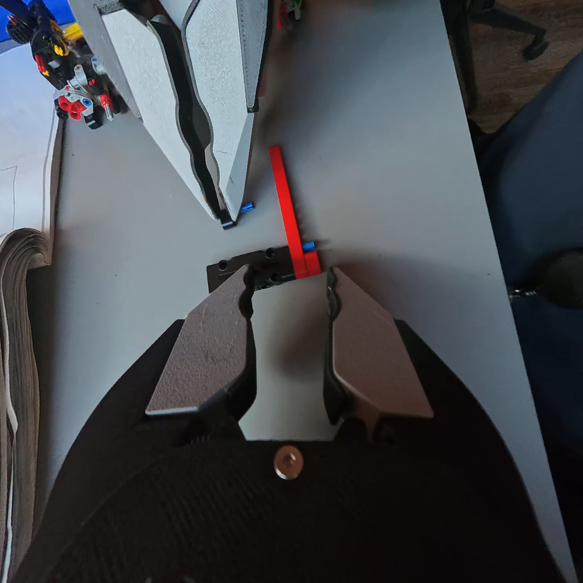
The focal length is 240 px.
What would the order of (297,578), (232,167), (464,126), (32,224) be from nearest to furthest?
(297,578) < (232,167) < (464,126) < (32,224)

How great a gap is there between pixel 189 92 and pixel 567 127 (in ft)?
0.665

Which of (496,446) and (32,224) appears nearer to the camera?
(496,446)

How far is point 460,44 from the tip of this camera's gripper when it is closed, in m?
1.260

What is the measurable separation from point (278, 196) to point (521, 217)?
15.3 centimetres

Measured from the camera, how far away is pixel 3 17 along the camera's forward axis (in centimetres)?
25.7

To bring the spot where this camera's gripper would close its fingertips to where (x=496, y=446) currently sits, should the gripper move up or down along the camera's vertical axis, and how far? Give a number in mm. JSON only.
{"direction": "down", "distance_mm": 50}

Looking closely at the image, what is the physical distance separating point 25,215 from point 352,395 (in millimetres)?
284

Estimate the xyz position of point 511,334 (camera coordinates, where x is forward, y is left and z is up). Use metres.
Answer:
(0.131, -0.118, -0.023)

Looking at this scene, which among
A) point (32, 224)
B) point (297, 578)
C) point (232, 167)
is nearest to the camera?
point (297, 578)

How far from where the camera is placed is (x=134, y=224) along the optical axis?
0.187 metres

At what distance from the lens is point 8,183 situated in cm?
20.8

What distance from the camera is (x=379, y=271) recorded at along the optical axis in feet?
0.494

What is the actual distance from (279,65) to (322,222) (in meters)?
0.152

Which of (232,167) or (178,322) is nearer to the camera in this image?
(178,322)

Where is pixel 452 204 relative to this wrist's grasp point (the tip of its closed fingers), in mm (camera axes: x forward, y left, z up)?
(1, -101, 40)

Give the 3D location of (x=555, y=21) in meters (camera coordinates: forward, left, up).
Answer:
(0.967, -1.043, 1.068)

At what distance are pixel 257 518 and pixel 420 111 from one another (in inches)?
9.20

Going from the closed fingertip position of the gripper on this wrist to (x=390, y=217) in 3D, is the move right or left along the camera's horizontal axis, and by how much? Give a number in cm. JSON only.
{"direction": "right", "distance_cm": 6.4}

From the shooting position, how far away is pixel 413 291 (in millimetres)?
145

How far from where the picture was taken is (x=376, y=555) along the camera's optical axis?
0.039m

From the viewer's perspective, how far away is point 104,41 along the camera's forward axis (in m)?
0.115

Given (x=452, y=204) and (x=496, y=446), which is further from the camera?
(x=452, y=204)

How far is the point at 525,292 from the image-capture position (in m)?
0.152

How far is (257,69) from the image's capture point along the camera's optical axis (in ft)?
0.371

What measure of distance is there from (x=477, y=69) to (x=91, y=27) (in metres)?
1.405

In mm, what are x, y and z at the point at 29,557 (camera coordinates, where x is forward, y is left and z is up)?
(41, 44, -45)
